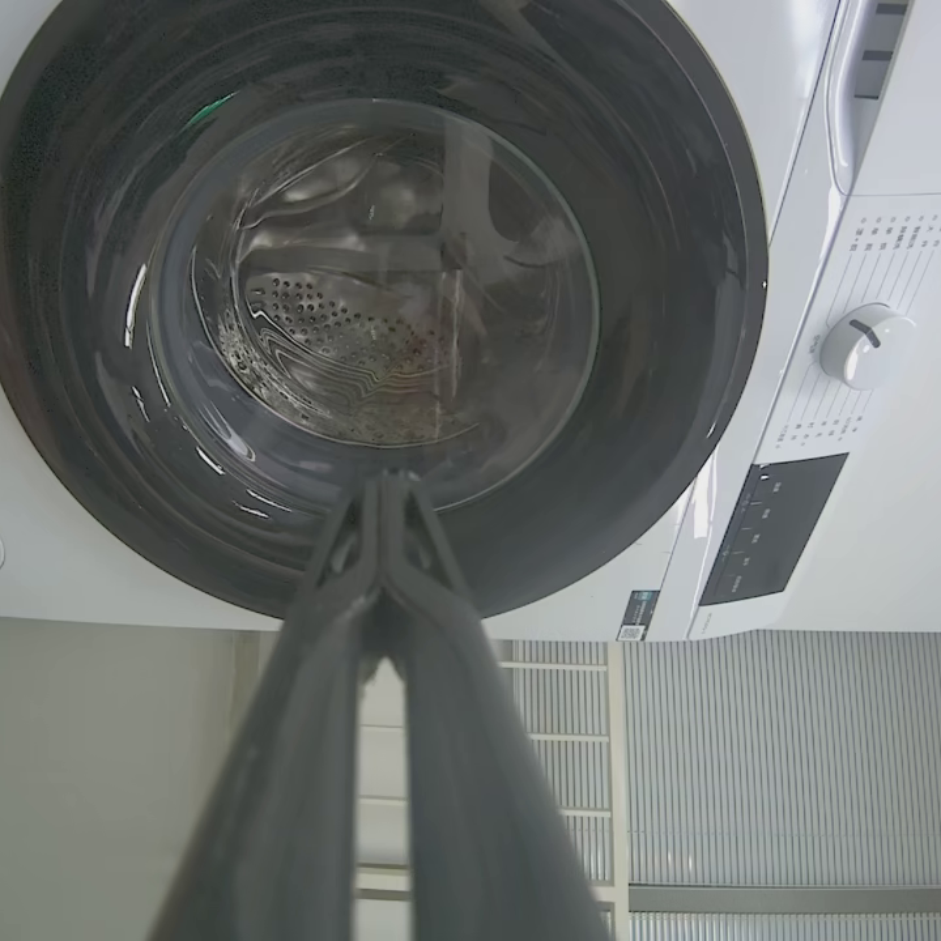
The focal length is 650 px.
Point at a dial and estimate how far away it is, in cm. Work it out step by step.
Location: (871, 341)
Edges: (843, 380), (892, 309)
Size in the image = √((892 - 843)² + (380 - 309)²) = 86 px
Physical size ≈ 5.6 cm
Depth = focal length × physical size / size in the image = 650 × 5.6 / 86 = 42.3 cm
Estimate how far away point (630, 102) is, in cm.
33.7
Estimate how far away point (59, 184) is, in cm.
37.6
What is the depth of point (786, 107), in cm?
35.7
